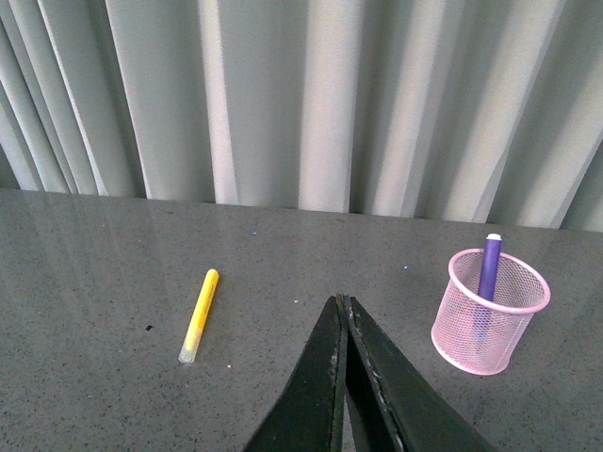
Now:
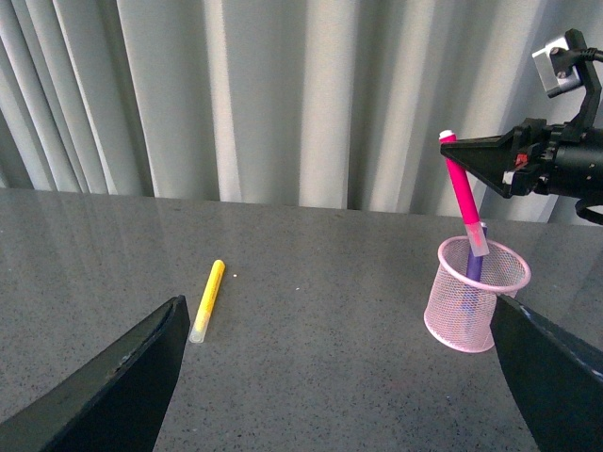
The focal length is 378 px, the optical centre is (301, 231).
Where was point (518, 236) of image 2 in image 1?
[529, 244]
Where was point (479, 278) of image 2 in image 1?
[492, 296]
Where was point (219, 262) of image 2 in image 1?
[212, 271]
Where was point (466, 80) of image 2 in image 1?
[477, 78]
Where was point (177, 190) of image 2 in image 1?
[170, 191]
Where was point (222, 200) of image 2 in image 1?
[218, 202]
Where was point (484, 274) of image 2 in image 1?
[499, 291]
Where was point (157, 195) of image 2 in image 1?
[150, 196]
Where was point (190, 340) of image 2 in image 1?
[180, 360]
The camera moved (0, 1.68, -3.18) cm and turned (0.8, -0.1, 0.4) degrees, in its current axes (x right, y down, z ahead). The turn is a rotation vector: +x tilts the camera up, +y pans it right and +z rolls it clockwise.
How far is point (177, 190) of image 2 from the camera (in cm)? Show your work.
Match in image 1: (170, 191)
Lens distortion: small
Corrected for the turn = (170, 191) rotated by (-0.8, 0.1, -0.4) degrees = (171, 197)
Disparity in y = 197 - 190 = 7 px, too small to triangulate
Estimated depth ≈ 68.8 cm
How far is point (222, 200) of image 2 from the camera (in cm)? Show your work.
Match in image 1: (218, 202)
Lens distortion: small
Corrected for the turn = (218, 202) rotated by (-0.8, 0.1, -0.4) degrees = (219, 208)
Disparity in y = 208 - 200 = 8 px, too small to triangulate
Estimated depth ≈ 70.0 cm
